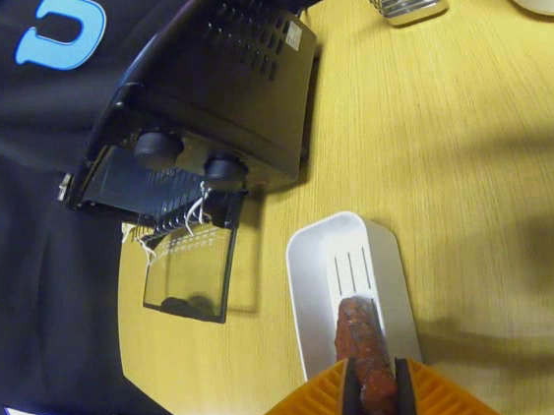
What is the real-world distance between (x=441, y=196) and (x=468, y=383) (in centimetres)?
15.3

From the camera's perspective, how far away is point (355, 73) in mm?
316

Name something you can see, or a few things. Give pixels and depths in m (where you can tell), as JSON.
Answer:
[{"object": "wire rack", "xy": [170, 207]}, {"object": "black toaster oven", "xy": [218, 88], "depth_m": 0.245}, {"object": "white rectangular tray", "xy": [328, 261], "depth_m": 0.252}]

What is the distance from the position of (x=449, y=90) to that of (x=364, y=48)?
0.470ft

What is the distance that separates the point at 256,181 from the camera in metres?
0.301

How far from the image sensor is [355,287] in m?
0.227

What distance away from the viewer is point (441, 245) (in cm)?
19.6

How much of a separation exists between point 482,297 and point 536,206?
0.079 meters

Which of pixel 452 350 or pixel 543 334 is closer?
pixel 543 334

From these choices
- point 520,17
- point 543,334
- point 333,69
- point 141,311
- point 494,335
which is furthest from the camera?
point 141,311

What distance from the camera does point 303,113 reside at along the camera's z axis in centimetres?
32.0

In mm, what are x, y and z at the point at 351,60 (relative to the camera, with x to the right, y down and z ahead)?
(72, -196, 330)

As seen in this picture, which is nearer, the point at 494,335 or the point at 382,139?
the point at 494,335

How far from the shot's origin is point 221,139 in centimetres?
24.3

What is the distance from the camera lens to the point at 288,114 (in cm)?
30.3

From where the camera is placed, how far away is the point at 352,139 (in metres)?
0.287

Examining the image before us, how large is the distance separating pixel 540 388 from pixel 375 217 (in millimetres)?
190

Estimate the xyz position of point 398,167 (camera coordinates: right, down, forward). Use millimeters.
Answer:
(95, -38, 242)
